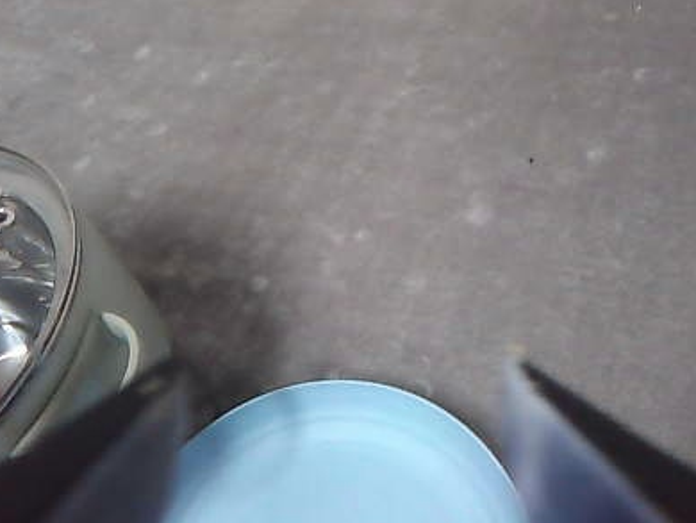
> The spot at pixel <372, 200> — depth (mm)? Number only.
534
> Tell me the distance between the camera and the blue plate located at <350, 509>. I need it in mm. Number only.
406
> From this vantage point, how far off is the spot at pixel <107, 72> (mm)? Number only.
699
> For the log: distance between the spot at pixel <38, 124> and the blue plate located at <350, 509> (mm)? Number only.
443
